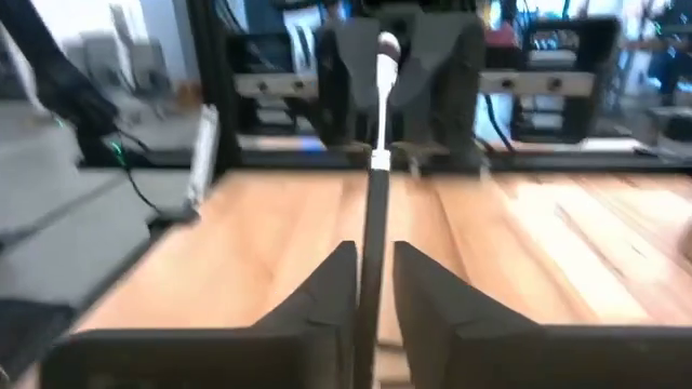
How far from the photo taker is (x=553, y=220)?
0.422 m

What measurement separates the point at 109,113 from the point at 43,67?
101 millimetres

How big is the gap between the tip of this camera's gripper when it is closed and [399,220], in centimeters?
32.8

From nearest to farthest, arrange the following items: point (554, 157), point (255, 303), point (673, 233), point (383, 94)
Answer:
point (383, 94) → point (255, 303) → point (673, 233) → point (554, 157)

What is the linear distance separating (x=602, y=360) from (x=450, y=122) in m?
0.135

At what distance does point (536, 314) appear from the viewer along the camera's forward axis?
28.6 centimetres

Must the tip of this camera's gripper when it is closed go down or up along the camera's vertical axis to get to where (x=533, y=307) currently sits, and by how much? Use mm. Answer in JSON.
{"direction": "down", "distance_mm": 74}

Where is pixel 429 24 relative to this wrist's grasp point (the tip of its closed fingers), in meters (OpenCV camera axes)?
(0.026, -0.091, 0.036)

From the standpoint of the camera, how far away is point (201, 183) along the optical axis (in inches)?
19.93

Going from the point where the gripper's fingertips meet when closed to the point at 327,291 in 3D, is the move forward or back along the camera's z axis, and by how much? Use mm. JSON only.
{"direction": "back", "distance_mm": 38}

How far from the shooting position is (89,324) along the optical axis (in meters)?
0.288

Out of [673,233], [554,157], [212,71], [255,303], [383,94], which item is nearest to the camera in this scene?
[383,94]

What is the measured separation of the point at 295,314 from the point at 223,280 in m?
0.300

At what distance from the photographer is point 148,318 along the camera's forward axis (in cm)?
29.3

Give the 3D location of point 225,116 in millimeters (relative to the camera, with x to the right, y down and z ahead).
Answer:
(-184, -128, 549)

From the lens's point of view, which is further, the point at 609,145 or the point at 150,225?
the point at 609,145

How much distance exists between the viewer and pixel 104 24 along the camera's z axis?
349.4cm

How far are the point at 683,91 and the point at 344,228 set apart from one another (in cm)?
475.0

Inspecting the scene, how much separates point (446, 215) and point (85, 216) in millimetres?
472

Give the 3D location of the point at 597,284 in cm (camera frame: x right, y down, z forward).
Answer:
(23.3, 8.0, 31.7)

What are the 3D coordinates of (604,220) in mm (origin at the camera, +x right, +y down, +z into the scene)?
(317, 28, 419)

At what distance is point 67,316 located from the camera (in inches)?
11.60

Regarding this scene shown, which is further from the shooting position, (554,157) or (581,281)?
(554,157)

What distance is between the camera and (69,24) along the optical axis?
3366mm

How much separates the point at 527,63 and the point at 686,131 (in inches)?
165.14

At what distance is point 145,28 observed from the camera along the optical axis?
3.702 m

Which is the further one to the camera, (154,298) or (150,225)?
(150,225)
